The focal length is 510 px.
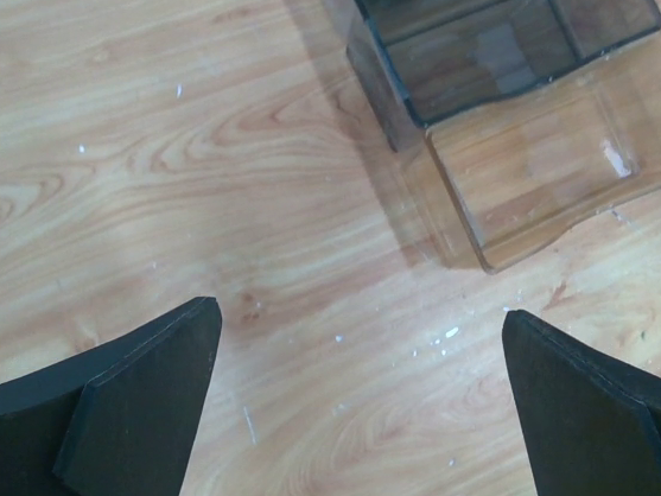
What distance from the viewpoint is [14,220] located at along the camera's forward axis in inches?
11.58

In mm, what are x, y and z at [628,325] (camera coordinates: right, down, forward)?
(197, 51, 325)

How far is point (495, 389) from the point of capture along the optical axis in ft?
1.03

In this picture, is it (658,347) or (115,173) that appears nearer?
(115,173)

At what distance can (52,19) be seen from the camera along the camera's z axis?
1.001 ft

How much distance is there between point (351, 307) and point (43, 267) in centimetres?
17.5

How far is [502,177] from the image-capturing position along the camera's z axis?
32.5 cm

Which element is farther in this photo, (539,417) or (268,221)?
(268,221)

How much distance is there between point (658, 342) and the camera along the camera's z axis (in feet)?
1.07

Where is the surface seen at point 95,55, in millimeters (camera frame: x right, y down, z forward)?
(-137, -112, 306)

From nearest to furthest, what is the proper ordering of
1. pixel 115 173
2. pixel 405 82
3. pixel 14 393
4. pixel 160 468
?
pixel 14 393 → pixel 160 468 → pixel 115 173 → pixel 405 82

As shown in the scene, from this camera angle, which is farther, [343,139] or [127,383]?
[343,139]

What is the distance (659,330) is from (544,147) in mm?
145

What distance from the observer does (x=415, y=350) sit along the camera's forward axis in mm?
310

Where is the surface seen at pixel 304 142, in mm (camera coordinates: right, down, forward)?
(-15, -64, 314)

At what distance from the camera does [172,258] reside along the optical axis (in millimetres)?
301

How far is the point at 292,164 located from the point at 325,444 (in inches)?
6.59

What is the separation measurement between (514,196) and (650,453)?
0.27m

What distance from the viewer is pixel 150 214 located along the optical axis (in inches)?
11.88

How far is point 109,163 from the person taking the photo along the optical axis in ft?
0.99

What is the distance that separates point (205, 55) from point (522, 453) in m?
0.31

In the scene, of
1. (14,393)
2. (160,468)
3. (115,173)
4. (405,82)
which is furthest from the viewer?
(405,82)

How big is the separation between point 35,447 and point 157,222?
24.2cm
